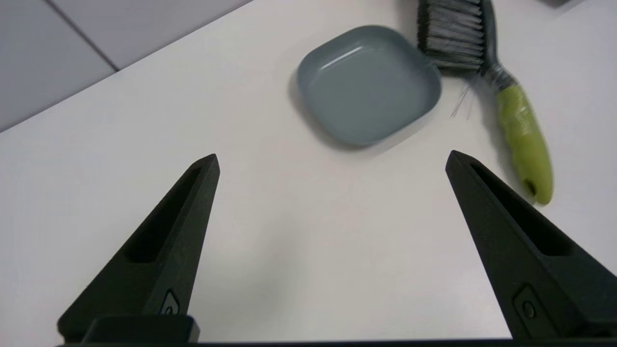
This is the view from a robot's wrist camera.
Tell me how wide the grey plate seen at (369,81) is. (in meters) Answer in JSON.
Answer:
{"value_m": 0.136}
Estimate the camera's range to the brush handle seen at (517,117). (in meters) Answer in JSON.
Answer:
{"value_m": 0.293}
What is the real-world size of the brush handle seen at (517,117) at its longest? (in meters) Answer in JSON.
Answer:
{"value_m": 0.117}
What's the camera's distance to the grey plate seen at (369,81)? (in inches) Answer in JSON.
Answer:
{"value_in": 13.8}
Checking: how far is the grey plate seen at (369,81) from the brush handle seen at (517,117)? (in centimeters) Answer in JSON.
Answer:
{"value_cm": 15.2}
